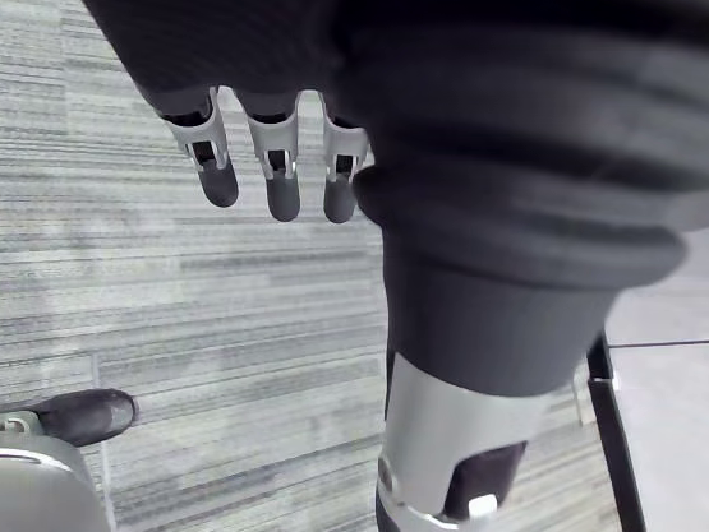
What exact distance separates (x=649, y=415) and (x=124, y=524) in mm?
1006

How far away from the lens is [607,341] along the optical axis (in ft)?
2.919

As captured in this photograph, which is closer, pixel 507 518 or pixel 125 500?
pixel 125 500

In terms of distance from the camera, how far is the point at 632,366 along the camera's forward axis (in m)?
0.845

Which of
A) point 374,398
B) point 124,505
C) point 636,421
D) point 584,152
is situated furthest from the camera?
point 636,421

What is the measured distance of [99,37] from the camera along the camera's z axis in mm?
637

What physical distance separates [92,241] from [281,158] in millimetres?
551

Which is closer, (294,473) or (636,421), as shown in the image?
(294,473)

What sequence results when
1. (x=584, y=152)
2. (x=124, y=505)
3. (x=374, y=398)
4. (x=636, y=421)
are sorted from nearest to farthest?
(x=584, y=152), (x=124, y=505), (x=374, y=398), (x=636, y=421)

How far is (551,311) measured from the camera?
0.192ft

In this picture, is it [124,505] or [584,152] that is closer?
[584,152]

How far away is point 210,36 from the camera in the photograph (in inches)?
2.58

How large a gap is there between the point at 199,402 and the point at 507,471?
60.0 centimetres

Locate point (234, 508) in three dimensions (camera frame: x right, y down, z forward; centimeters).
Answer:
(-18.4, 36.9, 57.8)

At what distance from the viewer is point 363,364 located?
28.01 inches

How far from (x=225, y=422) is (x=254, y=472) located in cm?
9.2

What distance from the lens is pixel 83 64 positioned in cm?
61.8

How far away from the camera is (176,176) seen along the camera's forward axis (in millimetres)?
642

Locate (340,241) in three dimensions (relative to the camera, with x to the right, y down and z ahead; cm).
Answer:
(-2.9, -4.9, 74.5)

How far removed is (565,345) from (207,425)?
62.9 centimetres

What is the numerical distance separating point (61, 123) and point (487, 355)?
0.747 metres

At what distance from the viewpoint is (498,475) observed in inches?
3.05

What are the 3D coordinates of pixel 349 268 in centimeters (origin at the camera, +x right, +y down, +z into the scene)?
(-1.2, 0.4, 74.1)
